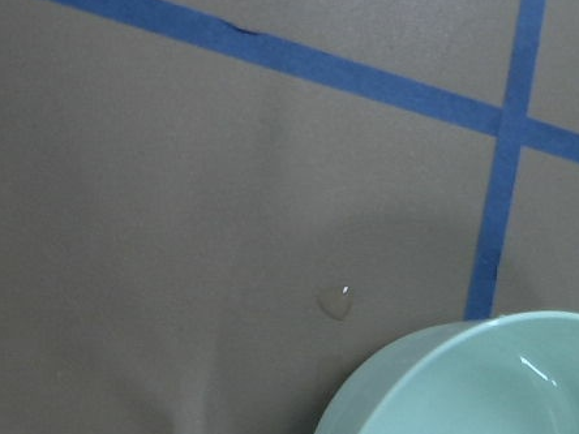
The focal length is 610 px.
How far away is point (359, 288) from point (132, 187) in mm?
74

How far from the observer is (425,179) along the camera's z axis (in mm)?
192

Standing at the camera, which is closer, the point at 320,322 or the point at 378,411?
the point at 378,411

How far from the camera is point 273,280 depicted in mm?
179

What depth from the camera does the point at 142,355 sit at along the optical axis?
0.554 ft

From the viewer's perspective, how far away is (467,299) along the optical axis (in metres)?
0.196

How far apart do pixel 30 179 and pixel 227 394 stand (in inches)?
3.18

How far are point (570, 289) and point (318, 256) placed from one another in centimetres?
9.1

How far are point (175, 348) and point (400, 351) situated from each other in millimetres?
63

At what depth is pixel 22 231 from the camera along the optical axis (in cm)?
16.1

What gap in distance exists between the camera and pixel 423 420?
7.34 inches

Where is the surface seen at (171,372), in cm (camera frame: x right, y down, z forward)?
(-3.3, 4.4, 17.1)

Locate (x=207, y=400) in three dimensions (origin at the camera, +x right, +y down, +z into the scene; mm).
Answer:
(-23, 52, 174)

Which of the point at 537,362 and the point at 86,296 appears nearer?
the point at 86,296

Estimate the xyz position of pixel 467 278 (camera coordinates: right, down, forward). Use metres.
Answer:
(0.058, 0.020, 0.196)

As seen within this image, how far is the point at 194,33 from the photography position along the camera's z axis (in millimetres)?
173

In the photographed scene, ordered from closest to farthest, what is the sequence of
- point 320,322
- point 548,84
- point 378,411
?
1. point 378,411
2. point 320,322
3. point 548,84

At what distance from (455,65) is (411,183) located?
0.042 metres

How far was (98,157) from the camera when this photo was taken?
0.544 feet

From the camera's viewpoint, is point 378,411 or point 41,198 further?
point 41,198

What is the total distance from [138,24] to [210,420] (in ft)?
0.374

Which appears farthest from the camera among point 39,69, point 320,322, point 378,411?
point 320,322

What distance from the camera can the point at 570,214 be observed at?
207 mm
